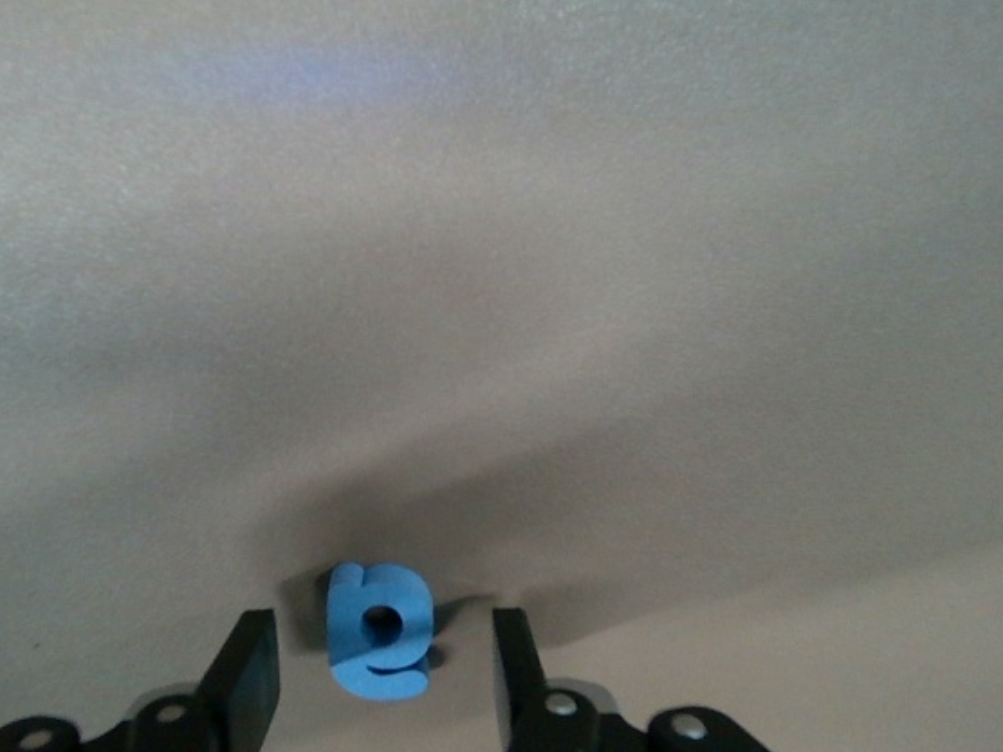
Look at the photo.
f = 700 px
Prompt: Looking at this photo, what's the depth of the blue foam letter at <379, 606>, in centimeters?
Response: 15.9 cm

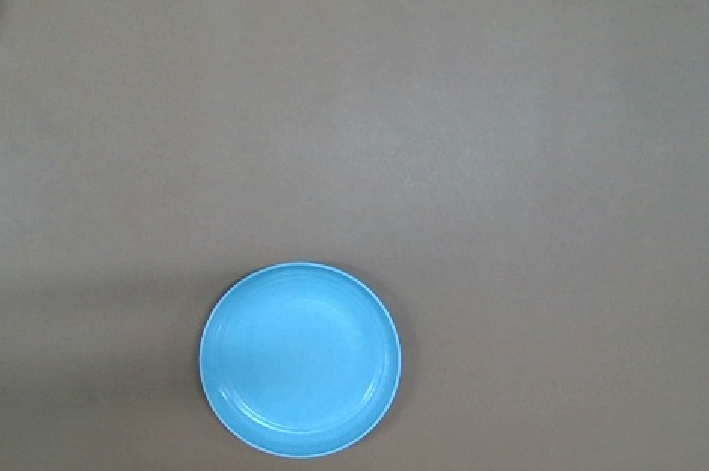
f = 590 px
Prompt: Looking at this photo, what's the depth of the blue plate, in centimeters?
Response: 59.0 cm

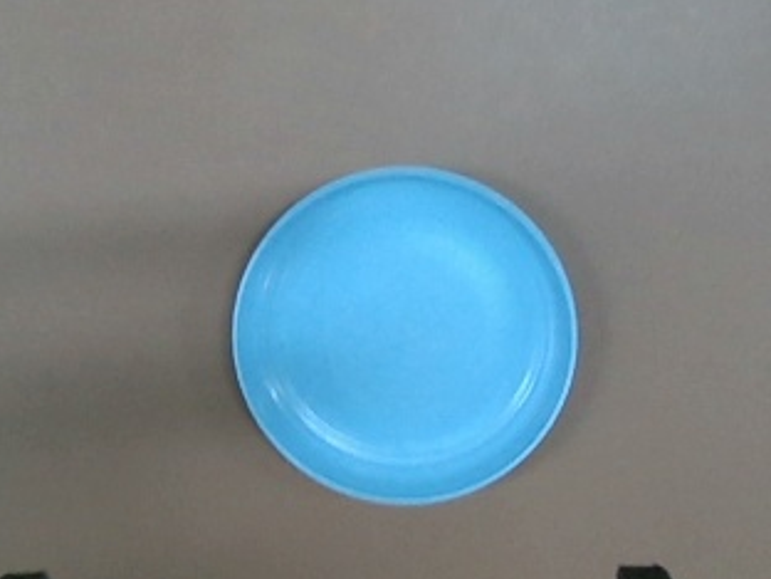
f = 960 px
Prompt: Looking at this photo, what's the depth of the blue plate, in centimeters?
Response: 56.8 cm

